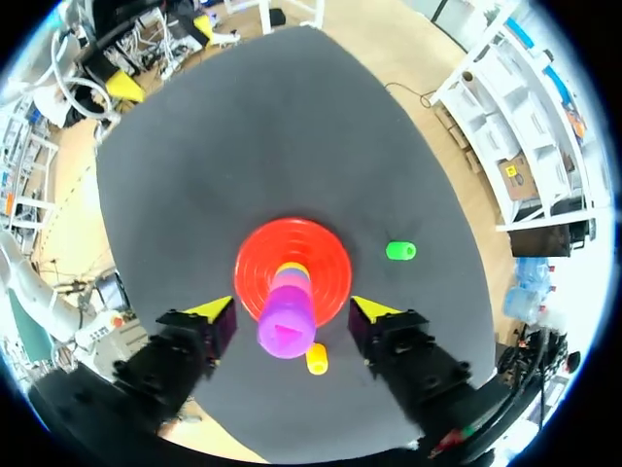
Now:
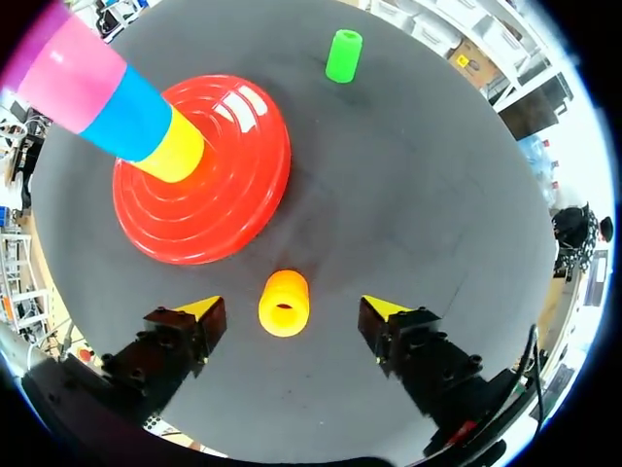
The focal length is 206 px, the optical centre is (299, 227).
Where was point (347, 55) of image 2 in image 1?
[404, 259]
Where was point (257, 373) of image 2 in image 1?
[283, 381]
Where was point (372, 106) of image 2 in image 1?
[400, 281]
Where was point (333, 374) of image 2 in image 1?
[318, 391]
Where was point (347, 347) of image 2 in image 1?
[331, 382]
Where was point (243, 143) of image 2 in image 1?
[332, 295]
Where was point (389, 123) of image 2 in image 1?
[402, 293]
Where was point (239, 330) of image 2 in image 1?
[287, 361]
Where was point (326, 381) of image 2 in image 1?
[313, 394]
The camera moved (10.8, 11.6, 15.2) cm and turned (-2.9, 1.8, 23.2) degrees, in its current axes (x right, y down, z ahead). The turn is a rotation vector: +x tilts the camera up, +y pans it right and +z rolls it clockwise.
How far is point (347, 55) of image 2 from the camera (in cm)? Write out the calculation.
Match in image 1: (404, 259)
Lens distortion: too large to triangulate
Depth ≈ 12.5 cm
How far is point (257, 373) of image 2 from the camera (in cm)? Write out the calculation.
Match in image 1: (283, 381)
Lens distortion: too large to triangulate
Depth ≈ 14.9 cm
